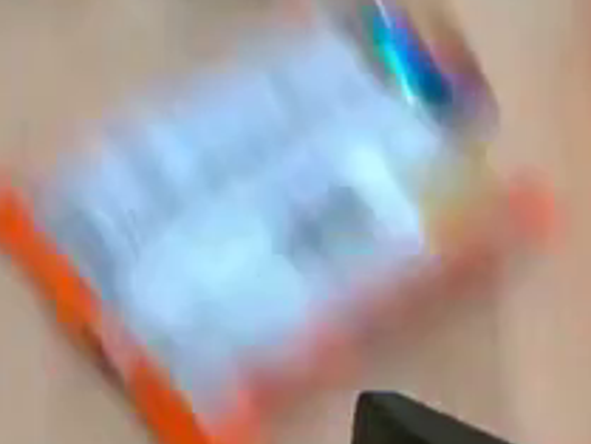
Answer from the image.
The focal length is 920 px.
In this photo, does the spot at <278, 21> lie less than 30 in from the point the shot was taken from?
Yep
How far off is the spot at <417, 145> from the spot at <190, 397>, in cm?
roughly 10.5 cm
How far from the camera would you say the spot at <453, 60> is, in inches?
Depth: 14.1 in.
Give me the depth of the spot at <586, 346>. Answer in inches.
Approximately 12.3 in.
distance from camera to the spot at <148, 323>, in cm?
25.9 cm or so.
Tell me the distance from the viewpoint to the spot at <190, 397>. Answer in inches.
Maybe 10.0 in.
